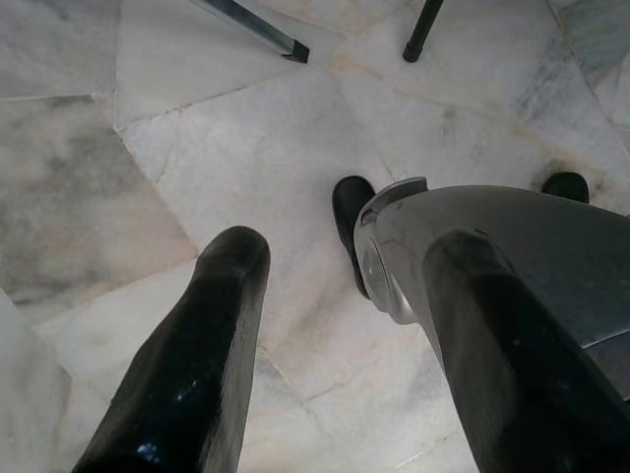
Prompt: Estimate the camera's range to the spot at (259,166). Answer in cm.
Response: around 58.2 centimetres

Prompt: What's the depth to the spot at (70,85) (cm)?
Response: around 56.3 centimetres

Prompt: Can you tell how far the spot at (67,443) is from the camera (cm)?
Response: around 65.2 centimetres

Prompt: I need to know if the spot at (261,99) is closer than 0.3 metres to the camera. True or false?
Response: false

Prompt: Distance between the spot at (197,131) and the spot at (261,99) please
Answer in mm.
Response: around 104 millimetres

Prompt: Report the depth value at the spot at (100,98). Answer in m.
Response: around 0.565 metres

